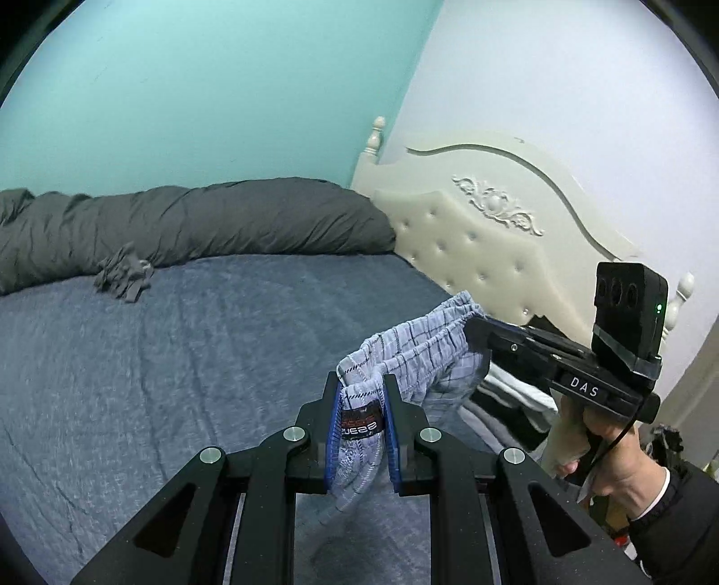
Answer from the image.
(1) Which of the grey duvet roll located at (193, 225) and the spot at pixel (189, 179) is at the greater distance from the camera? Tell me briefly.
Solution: The spot at pixel (189, 179) is the farther one.
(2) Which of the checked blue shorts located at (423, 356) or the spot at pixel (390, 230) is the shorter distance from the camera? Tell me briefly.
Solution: The checked blue shorts located at (423, 356), I think.
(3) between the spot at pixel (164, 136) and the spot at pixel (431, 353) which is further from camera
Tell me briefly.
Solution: The spot at pixel (164, 136) is further.
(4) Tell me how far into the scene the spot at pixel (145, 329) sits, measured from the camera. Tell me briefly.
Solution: Approximately 467 millimeters.
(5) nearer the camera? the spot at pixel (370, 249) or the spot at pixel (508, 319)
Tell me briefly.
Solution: The spot at pixel (508, 319).
